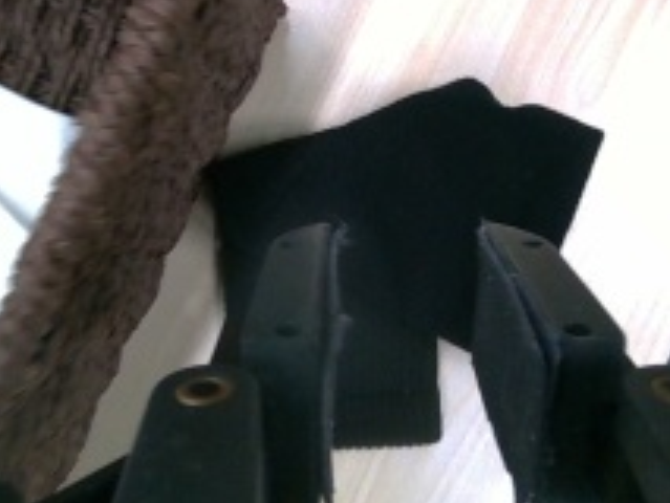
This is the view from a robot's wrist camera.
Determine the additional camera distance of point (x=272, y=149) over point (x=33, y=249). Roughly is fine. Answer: 5 inches
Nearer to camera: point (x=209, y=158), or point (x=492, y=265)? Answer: Point (x=492, y=265)
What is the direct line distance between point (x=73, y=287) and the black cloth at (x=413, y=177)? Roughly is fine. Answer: 5 inches
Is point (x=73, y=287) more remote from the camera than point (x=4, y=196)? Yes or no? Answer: No
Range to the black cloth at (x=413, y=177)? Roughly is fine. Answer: 9 inches
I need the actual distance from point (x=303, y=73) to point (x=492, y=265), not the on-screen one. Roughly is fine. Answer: 6 inches
